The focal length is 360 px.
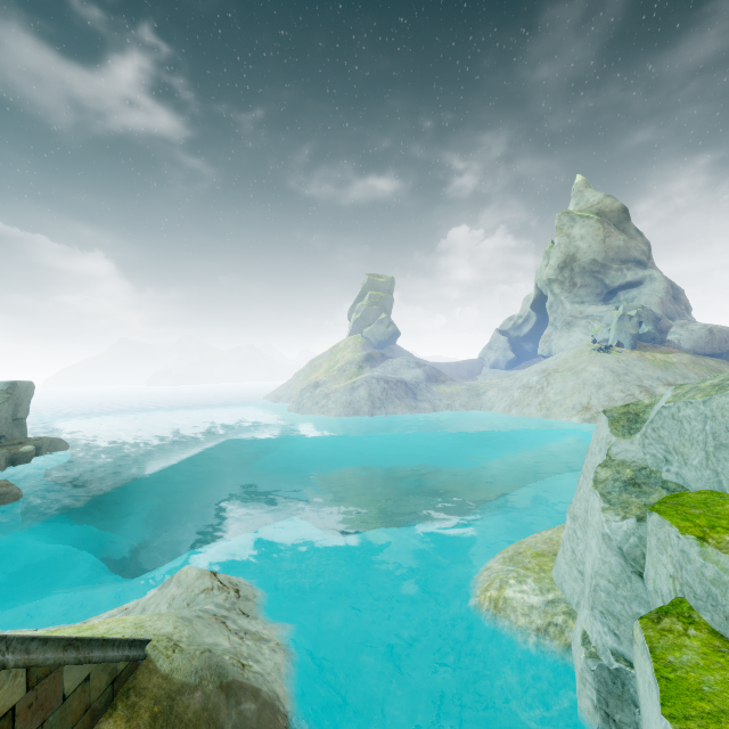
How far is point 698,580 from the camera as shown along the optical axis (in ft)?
12.4

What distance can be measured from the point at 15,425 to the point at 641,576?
37.5 meters

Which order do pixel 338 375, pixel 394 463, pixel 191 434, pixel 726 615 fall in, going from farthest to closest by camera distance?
pixel 191 434
pixel 338 375
pixel 394 463
pixel 726 615

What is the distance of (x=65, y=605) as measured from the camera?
887cm

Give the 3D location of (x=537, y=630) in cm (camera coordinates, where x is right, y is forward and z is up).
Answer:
(327, 690, -503)

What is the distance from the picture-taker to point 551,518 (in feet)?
45.9

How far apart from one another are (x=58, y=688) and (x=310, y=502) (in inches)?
1122

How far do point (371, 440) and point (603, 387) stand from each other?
22.1 metres

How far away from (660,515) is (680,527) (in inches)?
12.2

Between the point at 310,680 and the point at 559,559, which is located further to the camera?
the point at 559,559

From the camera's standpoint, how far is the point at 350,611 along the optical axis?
8.27 m

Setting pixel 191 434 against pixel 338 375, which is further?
pixel 191 434

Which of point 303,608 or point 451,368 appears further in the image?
point 451,368

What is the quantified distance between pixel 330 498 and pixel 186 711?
27.8m

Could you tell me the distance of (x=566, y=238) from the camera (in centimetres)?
5159

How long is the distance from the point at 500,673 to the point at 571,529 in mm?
2990

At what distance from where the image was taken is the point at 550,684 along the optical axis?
6.21 m

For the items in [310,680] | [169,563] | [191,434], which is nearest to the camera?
[310,680]

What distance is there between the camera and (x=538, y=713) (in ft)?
19.5

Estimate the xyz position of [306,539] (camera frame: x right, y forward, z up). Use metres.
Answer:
(-1.90, 12.05, -5.78)

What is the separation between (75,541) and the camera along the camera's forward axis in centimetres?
1870

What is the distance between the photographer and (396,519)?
26.4 meters

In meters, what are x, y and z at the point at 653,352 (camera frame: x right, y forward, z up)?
(29.73, 37.53, 1.23)
